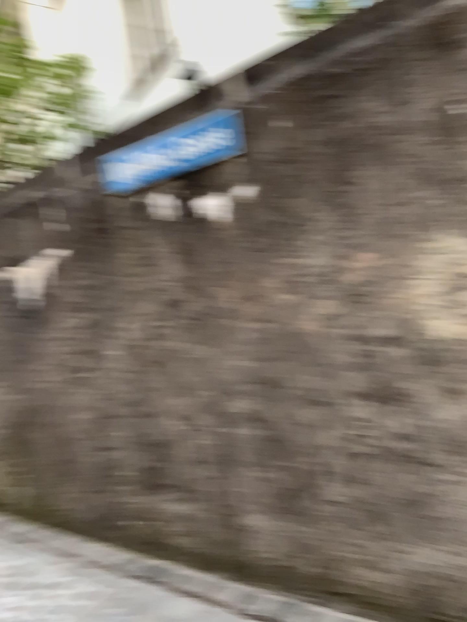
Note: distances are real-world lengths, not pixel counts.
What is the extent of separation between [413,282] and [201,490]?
1.41 metres

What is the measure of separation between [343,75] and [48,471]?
8.99 feet

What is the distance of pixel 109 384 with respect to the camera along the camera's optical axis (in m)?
2.90

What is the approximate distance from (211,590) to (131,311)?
1412 mm

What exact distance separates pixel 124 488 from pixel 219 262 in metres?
1.36

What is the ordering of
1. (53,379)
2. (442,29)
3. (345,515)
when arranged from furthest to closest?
(53,379), (345,515), (442,29)

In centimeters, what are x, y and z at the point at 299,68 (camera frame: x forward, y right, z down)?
(219, 27, -101)

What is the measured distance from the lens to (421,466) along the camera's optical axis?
6.35 feet

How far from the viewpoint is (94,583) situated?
8.46 ft

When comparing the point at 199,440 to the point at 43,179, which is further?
the point at 43,179

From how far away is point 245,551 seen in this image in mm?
2389

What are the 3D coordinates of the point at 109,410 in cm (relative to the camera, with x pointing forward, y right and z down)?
(290, -69, 56)

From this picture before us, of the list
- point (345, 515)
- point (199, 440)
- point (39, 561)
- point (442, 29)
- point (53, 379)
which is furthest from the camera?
point (53, 379)

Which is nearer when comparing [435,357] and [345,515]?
[435,357]

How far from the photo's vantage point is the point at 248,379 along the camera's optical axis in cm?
238

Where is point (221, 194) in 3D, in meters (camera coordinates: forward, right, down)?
(2.45, -0.06, -0.54)

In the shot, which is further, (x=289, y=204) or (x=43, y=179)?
(x=43, y=179)

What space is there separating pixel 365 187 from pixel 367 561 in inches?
58.1

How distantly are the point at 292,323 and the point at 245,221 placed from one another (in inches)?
20.3

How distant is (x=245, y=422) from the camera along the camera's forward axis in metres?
2.39

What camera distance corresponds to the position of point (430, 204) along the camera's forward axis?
1.91 m

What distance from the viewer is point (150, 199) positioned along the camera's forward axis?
2709mm

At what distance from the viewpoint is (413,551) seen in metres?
1.95
